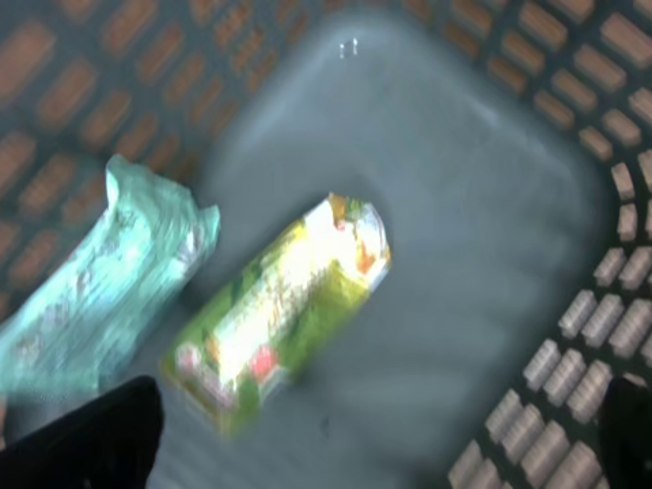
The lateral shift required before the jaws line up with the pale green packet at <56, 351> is 16 centimetres left.
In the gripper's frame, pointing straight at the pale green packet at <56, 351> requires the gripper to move down.
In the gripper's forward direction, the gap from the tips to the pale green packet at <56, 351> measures 10 centimetres.
